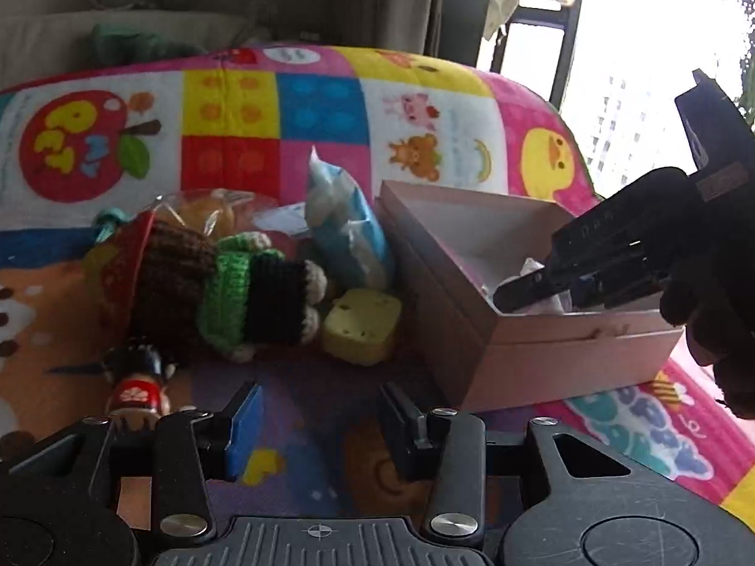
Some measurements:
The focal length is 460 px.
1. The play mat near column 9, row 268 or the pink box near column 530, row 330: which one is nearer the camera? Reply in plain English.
Of the play mat near column 9, row 268 and the pink box near column 530, row 330, the camera is closer to the pink box.
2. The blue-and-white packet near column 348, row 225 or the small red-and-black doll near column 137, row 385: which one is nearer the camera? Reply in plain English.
Of the blue-and-white packet near column 348, row 225 and the small red-and-black doll near column 137, row 385, the camera is closer to the small red-and-black doll.
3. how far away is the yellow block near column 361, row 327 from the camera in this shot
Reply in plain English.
Relative to the camera, the yellow block near column 361, row 327 sits at a depth of 26.4 cm.
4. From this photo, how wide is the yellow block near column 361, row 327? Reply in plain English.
The yellow block near column 361, row 327 measures 4.1 cm across.
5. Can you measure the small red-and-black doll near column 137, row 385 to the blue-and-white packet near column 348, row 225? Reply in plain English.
The small red-and-black doll near column 137, row 385 and the blue-and-white packet near column 348, row 225 are 15.1 cm apart.
